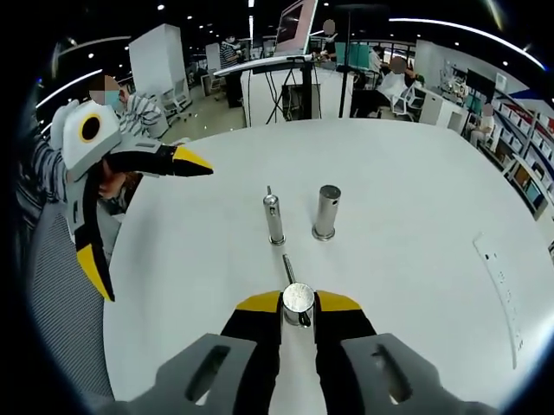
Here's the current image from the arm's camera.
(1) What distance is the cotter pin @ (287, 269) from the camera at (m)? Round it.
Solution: Estimated at 0.18 meters.
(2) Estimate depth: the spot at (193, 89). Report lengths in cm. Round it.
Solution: Roughly 349 centimeters.
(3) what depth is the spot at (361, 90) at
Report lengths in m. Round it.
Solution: About 1.70 meters.
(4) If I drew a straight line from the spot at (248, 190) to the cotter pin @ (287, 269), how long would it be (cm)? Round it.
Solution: Best guess: 14 centimeters.
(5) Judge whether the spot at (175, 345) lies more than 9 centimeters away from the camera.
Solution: Yes.
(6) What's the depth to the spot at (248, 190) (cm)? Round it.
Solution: The camera is 26 centimeters from the spot at (248, 190).
